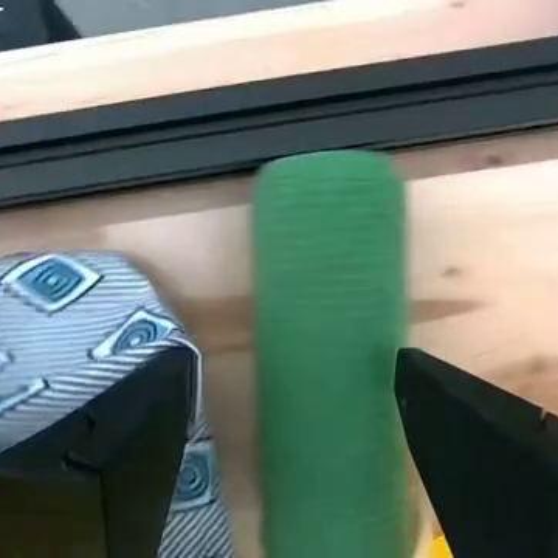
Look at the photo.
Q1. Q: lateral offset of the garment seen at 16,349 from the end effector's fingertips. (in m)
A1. 0.068 to the left

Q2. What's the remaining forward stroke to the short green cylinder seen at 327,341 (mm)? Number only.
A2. 6

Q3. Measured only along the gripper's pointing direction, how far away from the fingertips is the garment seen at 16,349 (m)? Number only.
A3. 0.016

